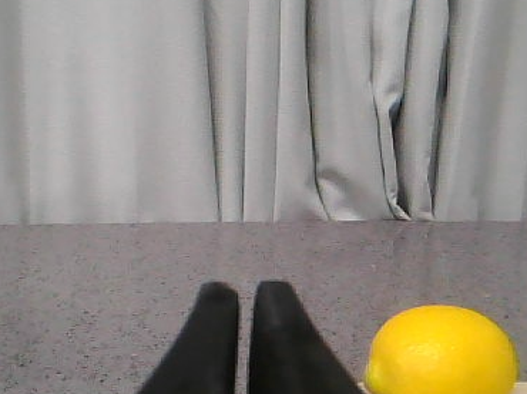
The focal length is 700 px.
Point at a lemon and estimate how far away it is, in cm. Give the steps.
Position in the image: (443, 366)
Edges: (369, 354), (512, 384)
Size in the image = sqrt((512 - 369)**2 + (384 - 354)**2) = 146 px
Real size ~ 7.7 cm
Distance from the camera = focal length * real size / size in the image = 700 * 7.7 / 146 = 36.9 cm
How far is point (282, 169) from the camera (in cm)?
72.9
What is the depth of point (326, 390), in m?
0.077
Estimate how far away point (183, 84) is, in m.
0.703
